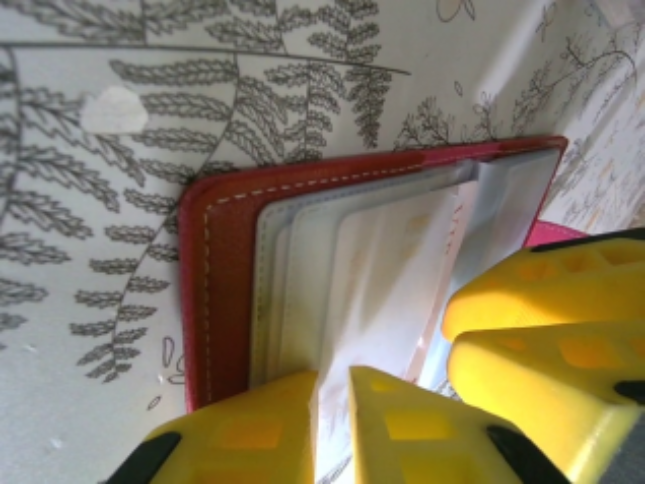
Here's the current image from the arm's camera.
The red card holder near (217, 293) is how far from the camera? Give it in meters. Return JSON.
{"answer_m": 0.065}
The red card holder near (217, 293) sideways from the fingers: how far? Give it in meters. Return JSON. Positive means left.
{"left_m": 0.020}
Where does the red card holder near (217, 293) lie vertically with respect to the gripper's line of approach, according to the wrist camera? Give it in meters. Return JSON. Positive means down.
{"down_m": -0.036}
